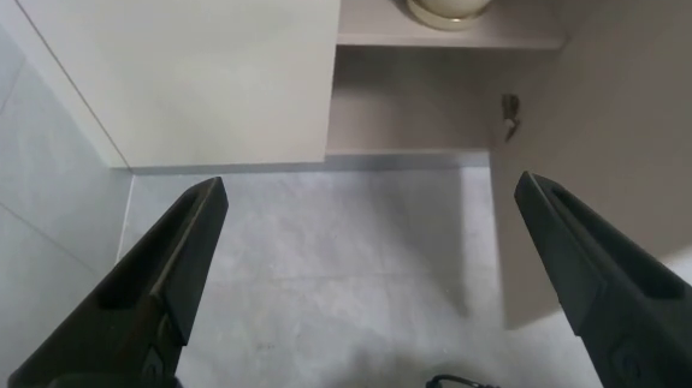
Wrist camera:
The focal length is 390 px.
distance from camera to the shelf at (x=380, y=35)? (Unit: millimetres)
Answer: About 595 mm
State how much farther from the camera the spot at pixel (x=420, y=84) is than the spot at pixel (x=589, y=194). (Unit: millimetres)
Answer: About 305 mm
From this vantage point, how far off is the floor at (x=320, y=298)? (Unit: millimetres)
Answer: About 792 mm
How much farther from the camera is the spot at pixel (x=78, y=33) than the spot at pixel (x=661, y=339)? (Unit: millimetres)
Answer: About 436 mm
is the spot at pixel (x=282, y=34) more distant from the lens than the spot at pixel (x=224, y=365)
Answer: No
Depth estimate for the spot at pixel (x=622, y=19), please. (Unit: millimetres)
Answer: About 532 mm
